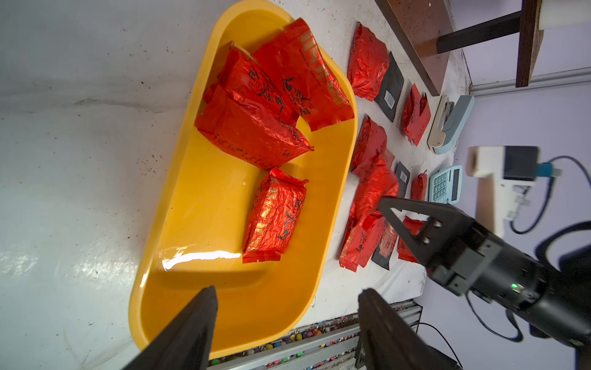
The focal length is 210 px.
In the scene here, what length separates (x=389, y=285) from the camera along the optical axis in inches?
19.93

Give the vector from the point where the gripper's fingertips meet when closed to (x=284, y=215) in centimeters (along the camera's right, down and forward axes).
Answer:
(-0.6, -1.7, 13.2)

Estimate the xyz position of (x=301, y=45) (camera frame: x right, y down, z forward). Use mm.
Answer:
(9, -102, 165)

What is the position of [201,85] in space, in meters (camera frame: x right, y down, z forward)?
(-0.053, -0.054, 0.124)

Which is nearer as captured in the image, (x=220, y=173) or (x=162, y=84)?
(x=162, y=84)

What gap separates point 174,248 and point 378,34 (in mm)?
409

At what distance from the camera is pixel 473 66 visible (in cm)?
65.8

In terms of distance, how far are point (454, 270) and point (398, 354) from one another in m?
0.19

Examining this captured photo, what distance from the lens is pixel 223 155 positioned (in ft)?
0.67

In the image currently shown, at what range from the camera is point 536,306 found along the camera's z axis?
19.5cm

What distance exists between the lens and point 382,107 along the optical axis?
376 mm

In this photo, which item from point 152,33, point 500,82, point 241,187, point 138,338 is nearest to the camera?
point 138,338

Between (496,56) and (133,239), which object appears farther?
(496,56)

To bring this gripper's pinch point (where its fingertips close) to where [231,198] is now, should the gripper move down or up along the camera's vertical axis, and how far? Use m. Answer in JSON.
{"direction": "up", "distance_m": 0.035}

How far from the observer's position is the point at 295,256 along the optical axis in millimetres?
242

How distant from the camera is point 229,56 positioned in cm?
17.5

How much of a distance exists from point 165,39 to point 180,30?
15 mm

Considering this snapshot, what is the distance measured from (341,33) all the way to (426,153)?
409 mm

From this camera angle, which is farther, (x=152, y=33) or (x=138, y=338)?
(x=152, y=33)

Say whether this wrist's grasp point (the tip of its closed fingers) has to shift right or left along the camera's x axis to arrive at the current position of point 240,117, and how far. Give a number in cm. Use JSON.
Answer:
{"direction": "left", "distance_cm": 3.8}

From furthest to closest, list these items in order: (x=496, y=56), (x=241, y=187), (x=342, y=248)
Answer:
(x=496, y=56) → (x=342, y=248) → (x=241, y=187)

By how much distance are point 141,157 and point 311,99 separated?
0.16 metres

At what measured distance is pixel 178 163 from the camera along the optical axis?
122mm

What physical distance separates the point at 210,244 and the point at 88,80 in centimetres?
15.1

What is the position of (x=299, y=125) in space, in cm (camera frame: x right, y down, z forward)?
(1.1, -6.4, 25.1)

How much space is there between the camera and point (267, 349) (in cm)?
29.5

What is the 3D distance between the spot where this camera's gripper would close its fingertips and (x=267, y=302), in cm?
14.8
